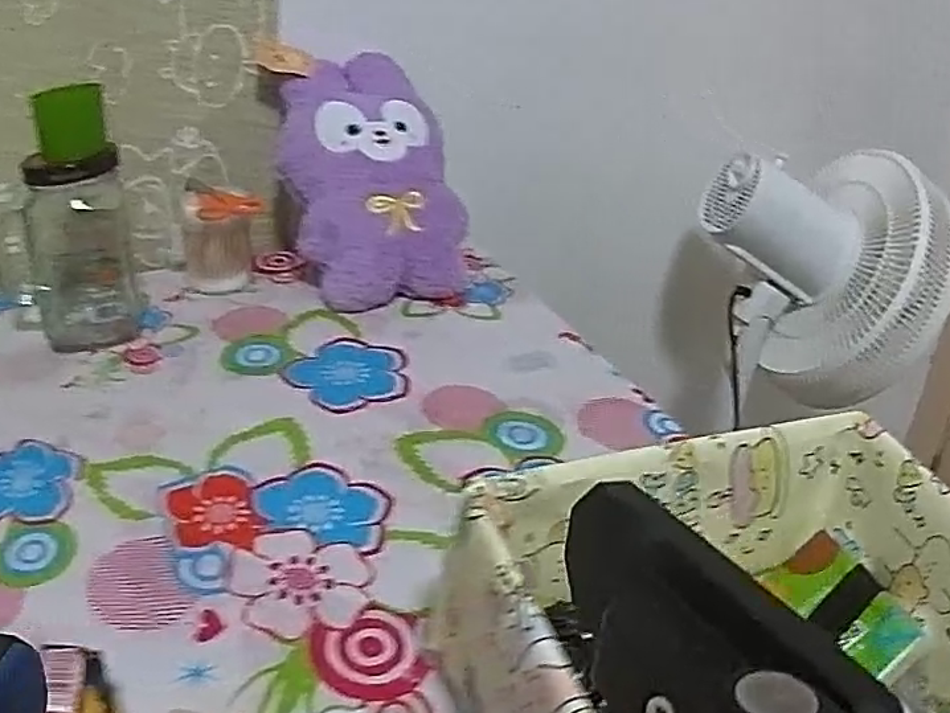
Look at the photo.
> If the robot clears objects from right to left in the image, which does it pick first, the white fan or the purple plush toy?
the white fan
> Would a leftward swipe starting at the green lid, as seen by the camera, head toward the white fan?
no
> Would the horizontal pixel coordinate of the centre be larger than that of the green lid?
yes
